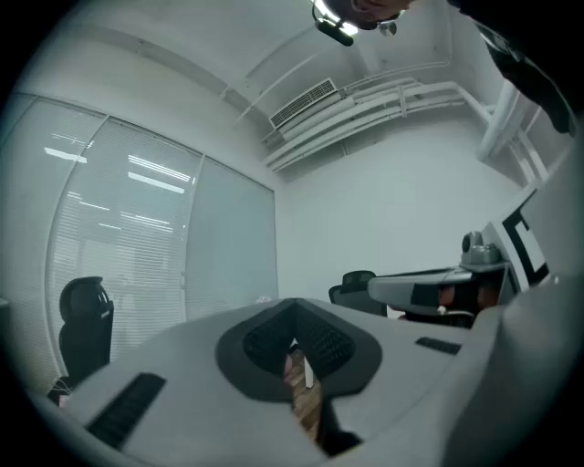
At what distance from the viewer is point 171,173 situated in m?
0.861

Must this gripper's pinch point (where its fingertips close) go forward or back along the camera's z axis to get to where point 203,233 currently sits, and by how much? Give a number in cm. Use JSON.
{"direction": "forward", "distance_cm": 92.4}

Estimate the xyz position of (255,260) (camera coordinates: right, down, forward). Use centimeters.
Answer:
(-40.1, 29.9, 140.9)

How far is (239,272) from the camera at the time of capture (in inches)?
48.70

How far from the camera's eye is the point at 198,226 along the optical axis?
1013 millimetres

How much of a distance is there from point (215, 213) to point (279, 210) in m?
0.889

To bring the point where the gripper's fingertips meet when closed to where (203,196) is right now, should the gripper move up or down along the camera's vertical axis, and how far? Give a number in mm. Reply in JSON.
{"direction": "up", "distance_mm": 373}

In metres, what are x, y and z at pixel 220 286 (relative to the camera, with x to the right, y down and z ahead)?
(-0.624, 0.471, 1.058)

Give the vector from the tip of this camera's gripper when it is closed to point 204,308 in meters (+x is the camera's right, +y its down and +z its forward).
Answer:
(-0.712, 0.560, 0.797)

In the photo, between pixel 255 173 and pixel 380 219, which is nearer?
pixel 380 219

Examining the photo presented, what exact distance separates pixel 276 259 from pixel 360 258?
37.13 inches

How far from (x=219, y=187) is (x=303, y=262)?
122.7 centimetres

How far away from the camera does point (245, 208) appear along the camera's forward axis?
1433mm

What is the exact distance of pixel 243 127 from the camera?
1.560 m

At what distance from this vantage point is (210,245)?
1.066 metres

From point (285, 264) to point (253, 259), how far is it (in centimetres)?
46.4

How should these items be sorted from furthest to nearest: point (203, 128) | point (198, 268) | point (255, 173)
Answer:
point (255, 173), point (203, 128), point (198, 268)

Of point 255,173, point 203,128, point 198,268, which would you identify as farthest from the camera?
point 255,173

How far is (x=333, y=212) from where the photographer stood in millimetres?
1539

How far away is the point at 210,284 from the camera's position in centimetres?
99.6

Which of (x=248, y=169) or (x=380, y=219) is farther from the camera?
(x=248, y=169)

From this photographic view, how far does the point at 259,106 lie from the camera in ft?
4.559

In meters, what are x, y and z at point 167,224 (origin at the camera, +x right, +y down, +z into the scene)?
(-0.933, -0.055, 0.813)

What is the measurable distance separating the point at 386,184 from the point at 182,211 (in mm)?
1931

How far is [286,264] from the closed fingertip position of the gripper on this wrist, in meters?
1.643

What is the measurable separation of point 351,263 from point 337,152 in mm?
1461

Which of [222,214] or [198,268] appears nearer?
[198,268]
